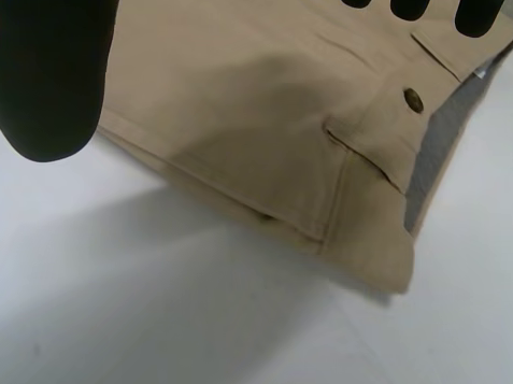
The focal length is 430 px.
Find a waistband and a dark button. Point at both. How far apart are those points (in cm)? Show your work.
Waistband: at (253, 91), depth ≈ 21.3 cm
Dark button: at (413, 101), depth ≈ 27.8 cm
Gap across the image ≈ 9.9 cm
Depth gap = 27.8 - 21.3 = 6.5 cm
Distance = sqrt(gap across the image^2 + depth gap^2) = sqrt(9.9^2 + 6.5^2) = 11.8 cm
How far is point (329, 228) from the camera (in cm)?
17.8
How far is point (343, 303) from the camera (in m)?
0.175
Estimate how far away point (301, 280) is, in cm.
17.2
